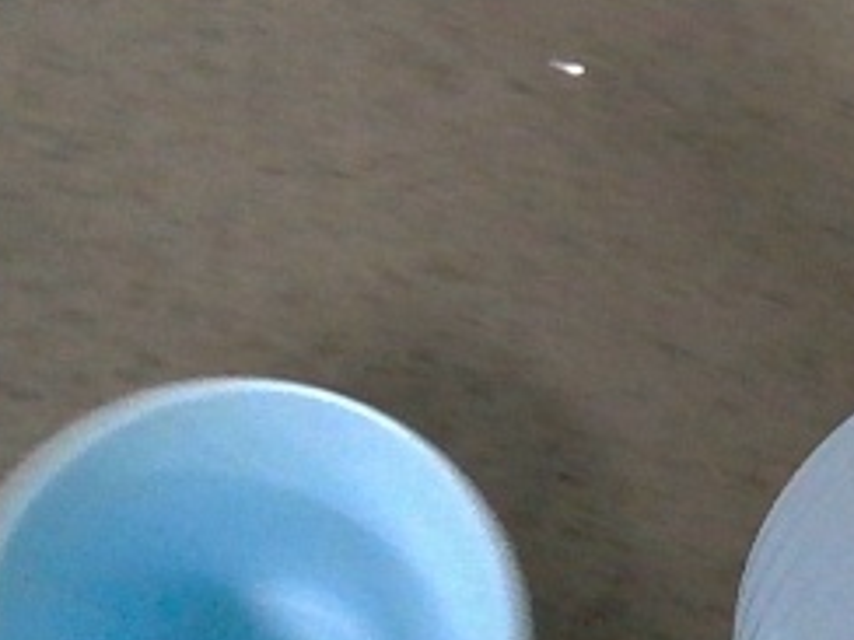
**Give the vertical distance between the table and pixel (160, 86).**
0.0 centimetres

